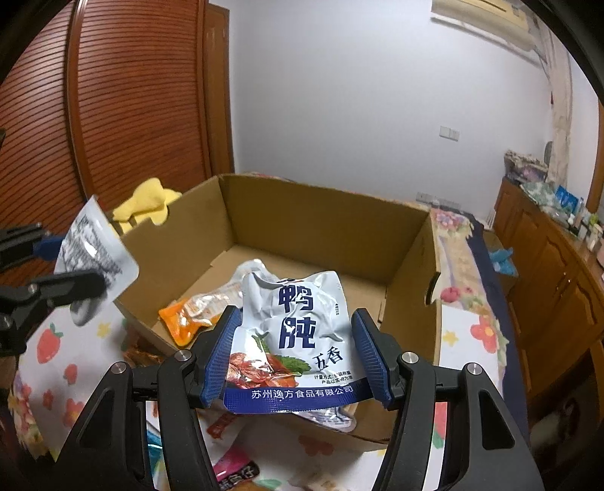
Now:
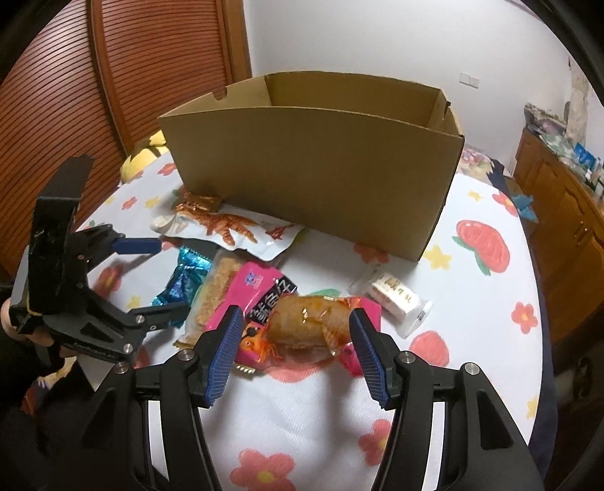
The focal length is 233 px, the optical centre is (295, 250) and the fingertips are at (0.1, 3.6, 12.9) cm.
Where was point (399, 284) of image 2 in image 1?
[335, 486]
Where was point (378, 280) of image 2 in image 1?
[314, 483]
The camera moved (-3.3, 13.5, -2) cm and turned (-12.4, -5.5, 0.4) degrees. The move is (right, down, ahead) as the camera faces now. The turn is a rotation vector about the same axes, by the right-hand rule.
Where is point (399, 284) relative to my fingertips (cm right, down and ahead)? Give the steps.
Match in image 1: (335, 486)
Lens distortion: too large to triangulate
Depth by eye ≈ 16.4 cm
Right of the camera ≈ 7.9 cm
Down from the camera ≈ 2.6 cm
Offset = (right, down, depth) − fingertips = (7.9, 2.6, 16.4) − (0.1, 3.6, 12.9) = (7.8, -1.0, 3.5) cm
Would closing now pinch that exact spot? no
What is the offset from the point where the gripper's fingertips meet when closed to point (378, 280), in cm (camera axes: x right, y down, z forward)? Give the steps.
Match in image 1: (314, 483)
Lens distortion: too large to triangulate
Depth by eye ≈ 16.9 cm
Right of the camera ≈ 6.3 cm
Down from the camera ≈ 2.3 cm
Offset = (right, down, depth) − fingertips = (6.3, 2.3, 16.9) − (0.1, 3.6, 12.9) = (6.2, -1.3, 4.0) cm
Would closing now pinch that exact spot? no
